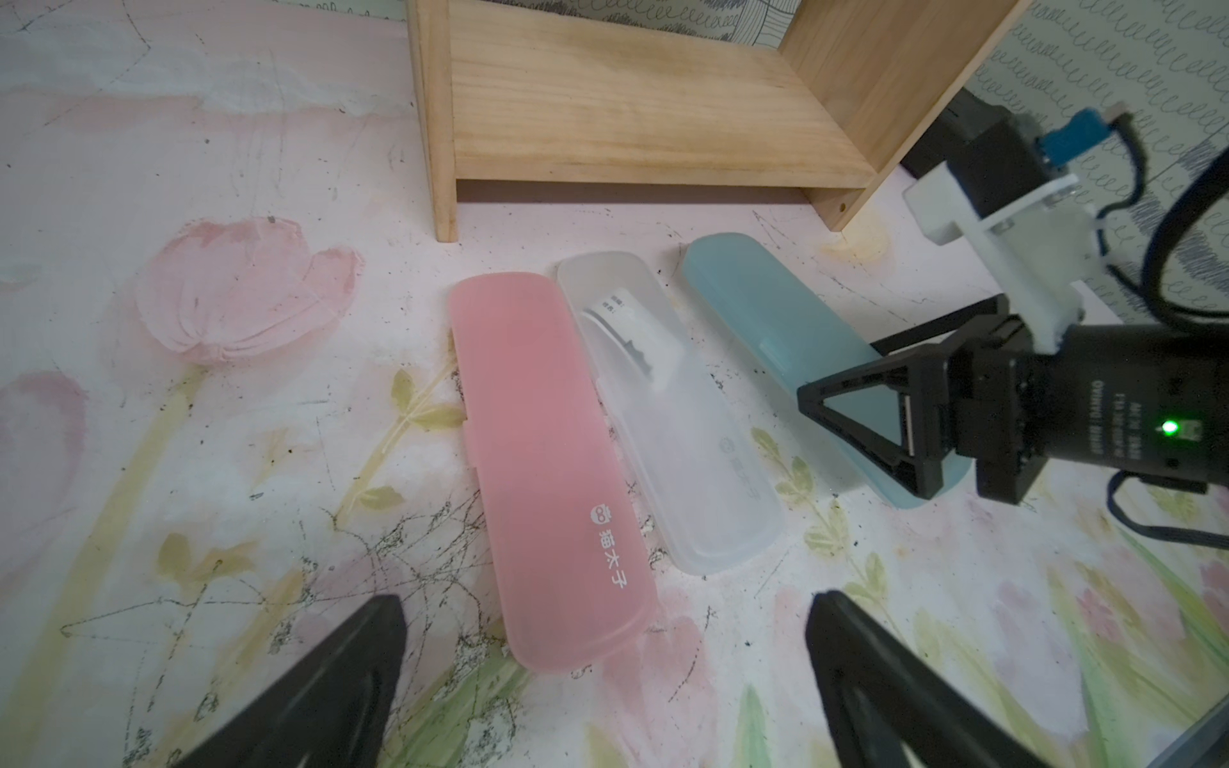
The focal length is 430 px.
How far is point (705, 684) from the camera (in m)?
0.213
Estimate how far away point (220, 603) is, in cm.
18.3
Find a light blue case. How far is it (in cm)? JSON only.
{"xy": [778, 318], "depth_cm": 29.2}
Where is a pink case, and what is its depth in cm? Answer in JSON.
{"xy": [578, 593], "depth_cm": 20.1}
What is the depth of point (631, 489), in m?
0.252
